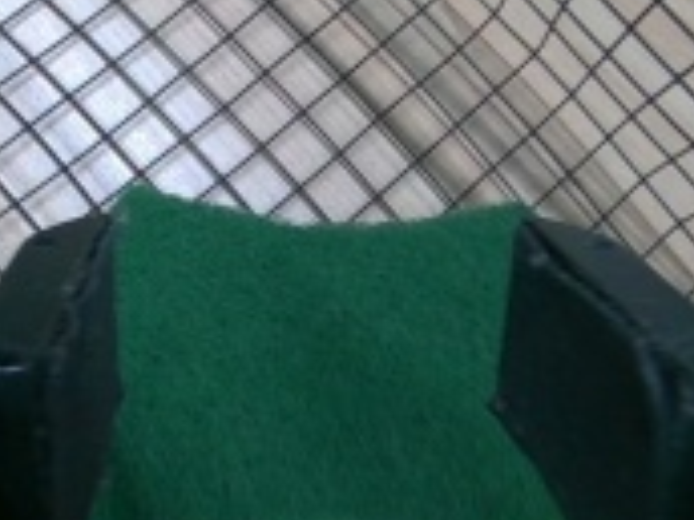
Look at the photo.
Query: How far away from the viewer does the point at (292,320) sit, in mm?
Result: Depth: 157 mm.
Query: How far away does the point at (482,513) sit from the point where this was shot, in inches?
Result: Approximately 5.9 in.
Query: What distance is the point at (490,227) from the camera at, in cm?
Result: 18.1 cm from the camera.
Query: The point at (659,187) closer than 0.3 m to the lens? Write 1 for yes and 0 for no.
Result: 1
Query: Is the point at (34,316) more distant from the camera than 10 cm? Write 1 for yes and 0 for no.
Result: 0
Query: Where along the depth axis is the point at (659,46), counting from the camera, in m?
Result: 0.227 m from the camera.
